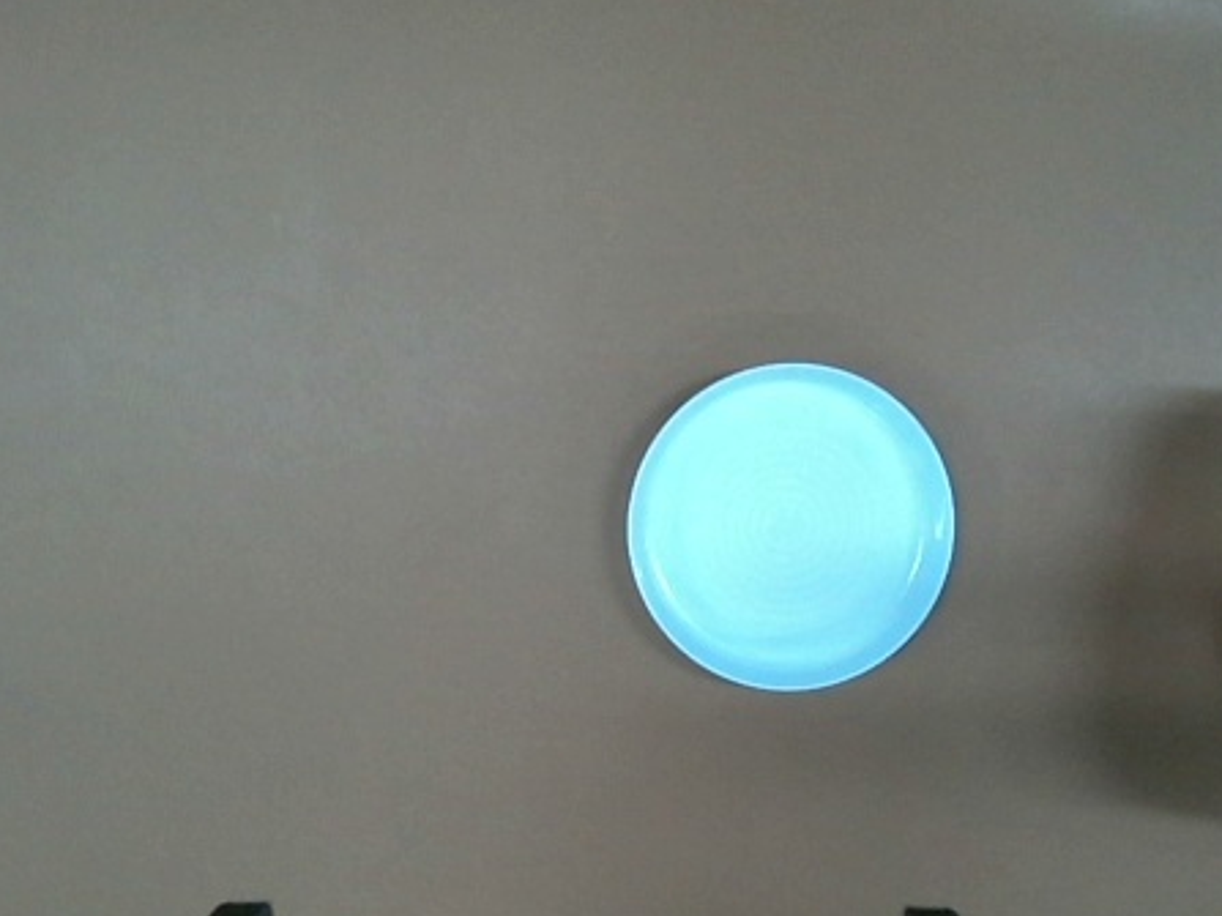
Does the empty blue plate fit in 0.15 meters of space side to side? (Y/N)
N.
